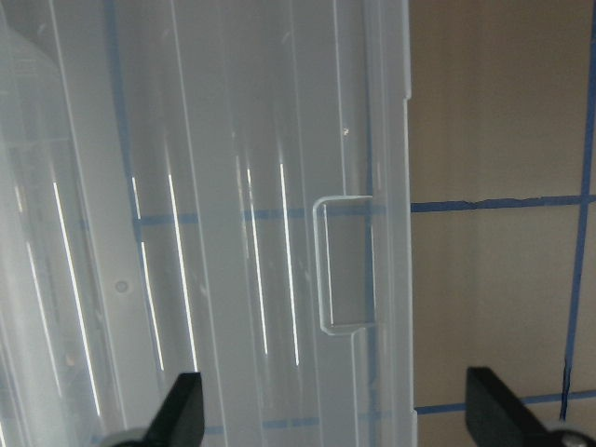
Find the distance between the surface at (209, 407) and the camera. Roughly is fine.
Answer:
Roughly 19 inches
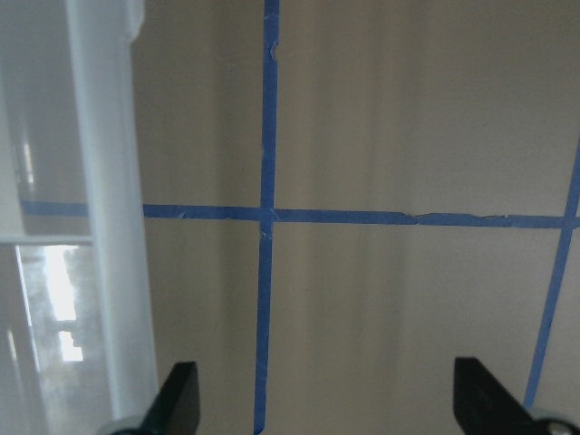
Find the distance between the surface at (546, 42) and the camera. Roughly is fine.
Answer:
Roughly 11 inches
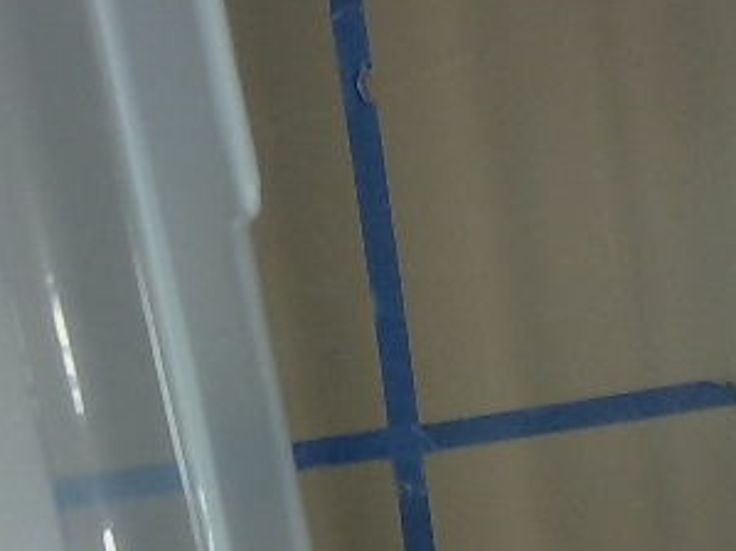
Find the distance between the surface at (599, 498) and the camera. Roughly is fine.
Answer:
Roughly 15 inches
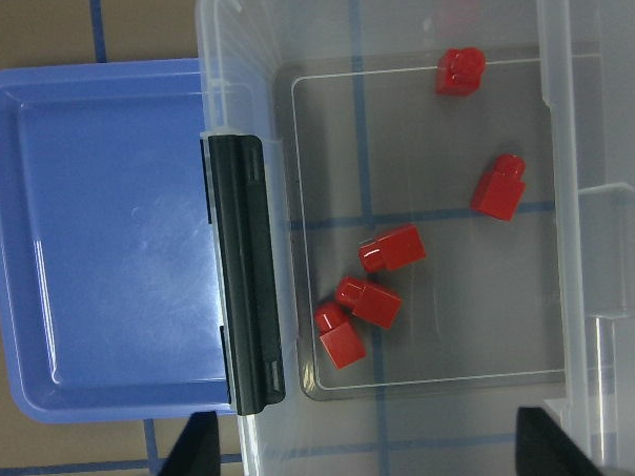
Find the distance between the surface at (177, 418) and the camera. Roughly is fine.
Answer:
Roughly 20 inches
